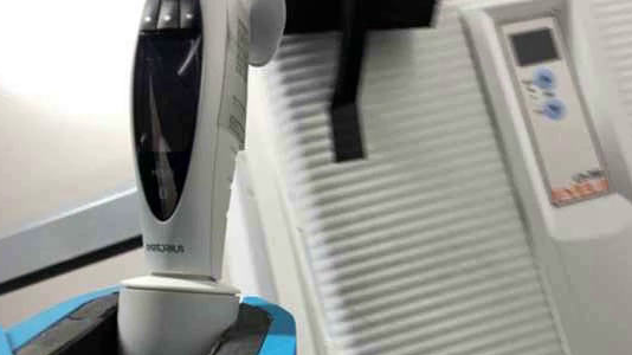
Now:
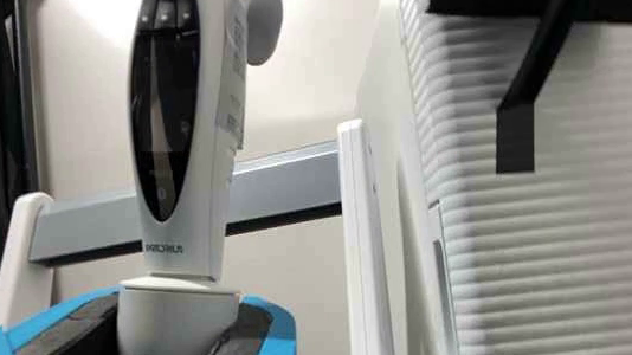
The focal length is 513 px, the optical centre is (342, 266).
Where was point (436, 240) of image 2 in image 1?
[299, 228]
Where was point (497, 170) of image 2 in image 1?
[334, 160]
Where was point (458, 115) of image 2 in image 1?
[298, 117]
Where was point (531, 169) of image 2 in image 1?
[363, 157]
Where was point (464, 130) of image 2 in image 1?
[303, 129]
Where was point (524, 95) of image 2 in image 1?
[346, 95]
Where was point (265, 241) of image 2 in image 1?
hidden
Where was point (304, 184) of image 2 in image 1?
hidden
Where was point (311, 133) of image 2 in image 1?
hidden
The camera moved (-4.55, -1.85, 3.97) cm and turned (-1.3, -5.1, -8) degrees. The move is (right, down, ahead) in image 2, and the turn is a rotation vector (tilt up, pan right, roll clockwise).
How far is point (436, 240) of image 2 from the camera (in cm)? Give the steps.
Same point in image 1: (299, 228)
Lens distortion: small
Without the rotation = (299, 228) rotated by (1.3, 5.1, 8) degrees = (351, 214)
Disparity in x = 351 - 436 = -85 px
Pixels from centre = 351 - 342 = 9 px
Depth = (focal length * move right - pixels from centre * move ahead) / disparity = (513 * (-4.55) - 9 * 3.97) / (-85) = (-2334.15 - 35.73) / (-85) = -2369.88 / (-85) = 27.9 cm
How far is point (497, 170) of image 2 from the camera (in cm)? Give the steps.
Same point in image 1: (334, 160)
Lens distortion: small
Without the rotation = (334, 160) rotated by (1.3, 5.1, 8) degrees = (395, 151)
Disparity in x = 395 - 497 = -102 px
Pixels from centre = 395 - 342 = 53 px
Depth = (focal length * move right - pixels from centre * move ahead) / disparity = (513 * (-4.55) - 53 * 3.97) / (-102) = (-2334.15 - 210.41) / (-102) = -2544.56 / (-102) = 24.9 cm
